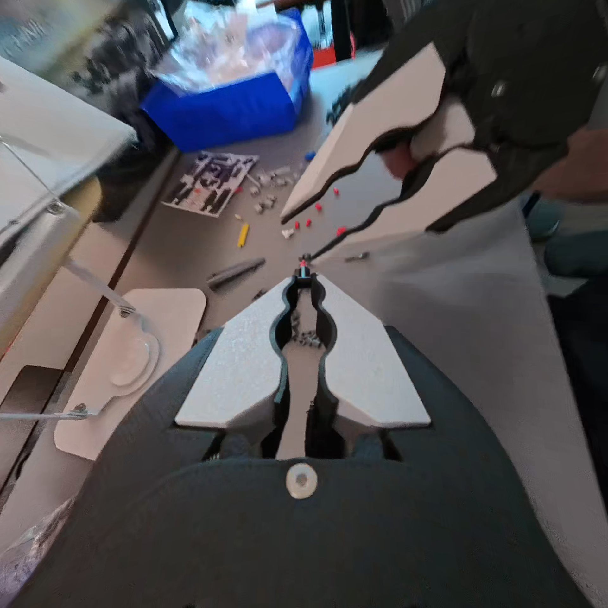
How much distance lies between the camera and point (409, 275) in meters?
0.293

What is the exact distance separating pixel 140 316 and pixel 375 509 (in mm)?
410

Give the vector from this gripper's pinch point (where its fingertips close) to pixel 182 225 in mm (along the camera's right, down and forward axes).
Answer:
(-216, -124, 302)

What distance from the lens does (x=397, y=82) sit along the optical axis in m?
0.119

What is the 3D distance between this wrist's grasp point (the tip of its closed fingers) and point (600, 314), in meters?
0.256

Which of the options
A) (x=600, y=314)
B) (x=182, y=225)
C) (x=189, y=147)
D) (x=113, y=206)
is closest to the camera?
(x=600, y=314)

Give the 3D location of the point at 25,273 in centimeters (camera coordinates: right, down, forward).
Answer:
(-21.5, -2.4, 19.7)

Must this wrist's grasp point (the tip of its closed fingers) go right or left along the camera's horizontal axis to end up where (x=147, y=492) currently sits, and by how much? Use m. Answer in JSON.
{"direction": "left", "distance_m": 0.029}

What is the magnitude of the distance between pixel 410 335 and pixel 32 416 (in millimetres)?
375

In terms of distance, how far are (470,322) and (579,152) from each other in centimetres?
15.1

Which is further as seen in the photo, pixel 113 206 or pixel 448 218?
pixel 113 206

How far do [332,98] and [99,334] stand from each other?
0.592m

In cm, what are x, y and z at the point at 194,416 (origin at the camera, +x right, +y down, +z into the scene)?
(-2.8, 2.9, 6.5)

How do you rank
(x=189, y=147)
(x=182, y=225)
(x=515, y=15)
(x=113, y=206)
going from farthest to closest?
1. (x=189, y=147)
2. (x=113, y=206)
3. (x=182, y=225)
4. (x=515, y=15)

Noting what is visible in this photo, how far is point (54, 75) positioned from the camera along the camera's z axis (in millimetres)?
396

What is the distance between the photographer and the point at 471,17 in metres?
0.109

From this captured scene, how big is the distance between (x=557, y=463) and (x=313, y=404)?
0.195 m

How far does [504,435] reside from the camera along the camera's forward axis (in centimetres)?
20.9

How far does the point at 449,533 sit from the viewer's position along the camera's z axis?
4.3 cm

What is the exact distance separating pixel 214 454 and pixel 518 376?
10.51 inches

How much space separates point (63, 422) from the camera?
331mm

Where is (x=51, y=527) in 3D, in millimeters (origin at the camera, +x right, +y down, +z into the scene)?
(-256, 226, 259)

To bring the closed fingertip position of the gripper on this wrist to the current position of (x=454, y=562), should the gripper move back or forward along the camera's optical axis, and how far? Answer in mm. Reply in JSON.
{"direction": "back", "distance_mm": 112}

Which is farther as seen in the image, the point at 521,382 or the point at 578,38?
the point at 521,382

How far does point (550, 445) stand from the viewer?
0.198m

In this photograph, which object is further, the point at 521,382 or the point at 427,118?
the point at 521,382

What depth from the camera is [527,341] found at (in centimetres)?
23.3
